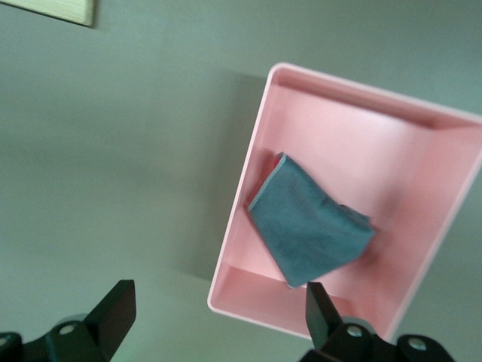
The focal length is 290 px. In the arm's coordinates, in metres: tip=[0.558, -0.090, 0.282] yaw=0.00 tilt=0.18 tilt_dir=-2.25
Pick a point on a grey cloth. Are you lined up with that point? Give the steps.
Grey cloth: at (312, 234)
Where the gripper would land: (254, 174)
Error right in the picture: about 0.087 m
Error up in the picture: about -0.084 m
Picture right, in the arm's axes = (cos(yaw), sin(yaw)) = (cos(0.00), sin(0.00)) = (1.000, 0.000)
Picture up, in the arm's axes = (-sin(yaw), cos(yaw)) = (0.000, 1.000)
Move = error right * picture right + error up * picture up = 0.087 * (1.000, 0.000) + (-0.084) * (0.000, 1.000) = (0.087, -0.084) m
New position = tip + move = (0.558, -0.090) + (0.087, -0.084) = (0.645, -0.174) m
Length of the move = sqrt(0.087^2 + (-0.084)^2) = 0.121 m
Lined up (within 0.02 m)? 0.121 >= 0.02, so no
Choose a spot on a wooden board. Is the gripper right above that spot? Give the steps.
Wooden board: at (77, 11)
Where the gripper would land: (254, 174)
Error right in the picture: about -0.238 m
Error up in the picture: about 0.227 m
Picture right, in the arm's axes = (cos(yaw), sin(yaw)) = (cos(0.00), sin(0.00)) = (1.000, 0.000)
Picture up, in the arm's axes = (-sin(yaw), cos(yaw)) = (0.000, 1.000)
Move = error right * picture right + error up * picture up = -0.238 * (1.000, 0.000) + 0.227 * (0.000, 1.000) = (-0.238, 0.227) m
New position = tip + move = (0.558, -0.090) + (-0.238, 0.227) = (0.320, 0.137) m
Length of the move = sqrt((-0.238)^2 + 0.227^2) = 0.329 m
Lined up (within 0.02 m)? 0.329 >= 0.02, so no
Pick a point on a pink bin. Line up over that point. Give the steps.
Pink bin: at (397, 157)
Where the gripper would land: (254, 174)
Error right in the picture: about 0.201 m
Error up in the picture: about 0.028 m
Picture right, in the arm's axes = (cos(yaw), sin(yaw)) = (cos(0.00), sin(0.00)) = (1.000, 0.000)
Picture up, in the arm's axes = (-sin(yaw), cos(yaw)) = (0.000, 1.000)
Move = error right * picture right + error up * picture up = 0.201 * (1.000, 0.000) + 0.028 * (0.000, 1.000) = (0.201, 0.028) m
New position = tip + move = (0.558, -0.090) + (0.201, 0.028) = (0.759, -0.062) m
Length of the move = sqrt(0.201^2 + 0.028^2) = 0.203 m
Lined up already (within 0.02 m)? 0.203 >= 0.02, so no
